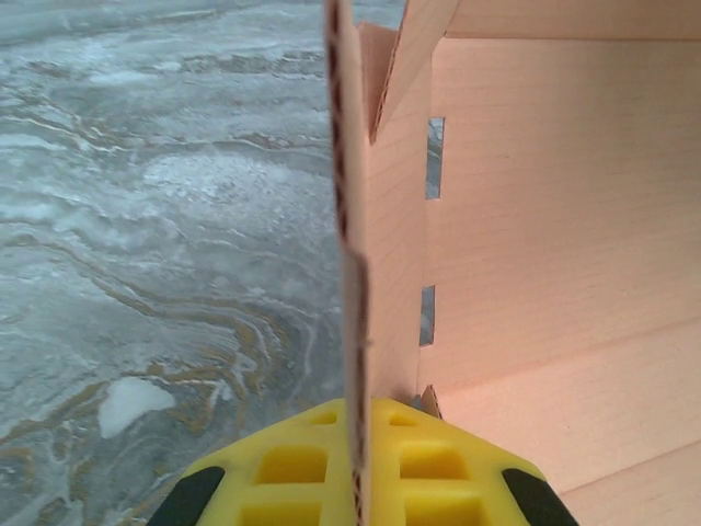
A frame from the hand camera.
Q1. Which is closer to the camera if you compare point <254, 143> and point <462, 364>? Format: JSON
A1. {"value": "point <462, 364>"}

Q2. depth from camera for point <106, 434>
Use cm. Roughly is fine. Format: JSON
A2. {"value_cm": 13}

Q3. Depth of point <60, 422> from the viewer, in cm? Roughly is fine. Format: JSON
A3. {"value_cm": 13}

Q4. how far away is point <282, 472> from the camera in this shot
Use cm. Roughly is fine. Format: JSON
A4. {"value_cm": 7}

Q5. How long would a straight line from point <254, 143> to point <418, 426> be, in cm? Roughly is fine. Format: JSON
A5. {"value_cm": 20}

